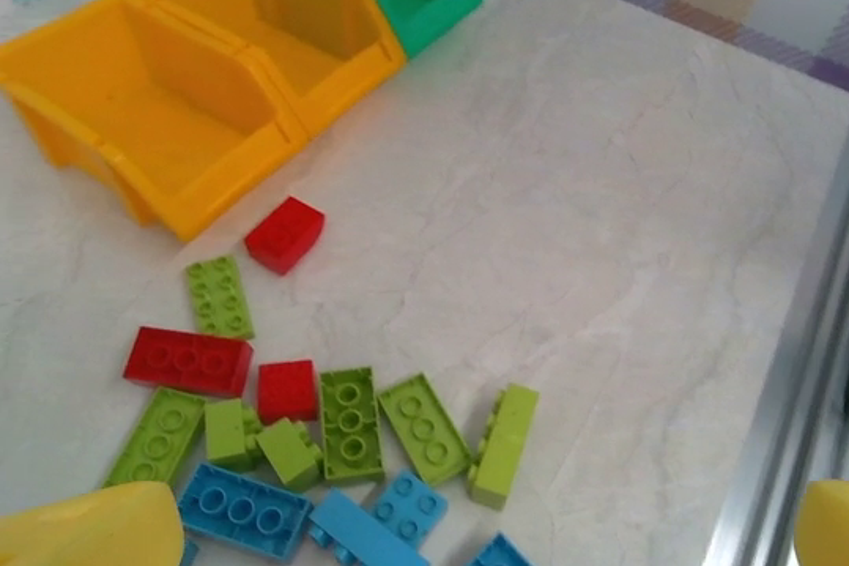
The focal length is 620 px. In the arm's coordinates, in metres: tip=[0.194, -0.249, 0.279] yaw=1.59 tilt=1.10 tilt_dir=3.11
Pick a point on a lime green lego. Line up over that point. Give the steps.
Lime green lego: pixel (430, 437)
Going straight down, the gripper lands: below the image
Error right in the image: about -0.007 m
Error up in the image: about 0.114 m
Image right, in the arm's axes = (cos(yaw), sin(yaw)) = (cos(1.59), sin(1.59)) = (-0.019, 1.000)
Image up, in the arm's axes = (-sin(yaw), cos(yaw)) = (-1.000, -0.019)
Move = error right * image right + error up * image up = -0.007 * (-0.019, 1.000) + 0.114 * (-1.000, -0.019) = (-0.114, -0.009) m
Goal = tip + move = (0.194, -0.249) + (-0.114, -0.009) = (0.080, -0.258) m
Length of the move = sqrt((-0.114)^2 + (-0.009)^2) = 0.114 m
Already lined up (within 0.02 m)? 0.114 >= 0.02, so no
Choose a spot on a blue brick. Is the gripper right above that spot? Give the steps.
Blue brick: pixel (339, 524)
Going straight down, the gripper lands: below the image
Error right in the image: about -0.050 m
Error up in the image: about 0.060 m
Image right, in the arm's axes = (cos(yaw), sin(yaw)) = (cos(1.59), sin(1.59)) = (-0.019, 1.000)
Image up, in the arm's axes = (-sin(yaw), cos(yaw)) = (-1.000, -0.019)
Move = error right * image right + error up * image up = -0.050 * (-0.019, 1.000) + 0.060 * (-1.000, -0.019) = (-0.059, -0.051) m
Goal = tip + move = (0.194, -0.249) + (-0.059, -0.051) = (0.135, -0.300) m
Length of the move = sqrt((-0.059)^2 + (-0.051)^2) = 0.078 m
Lined up (within 0.02 m)? 0.078 >= 0.02, so no
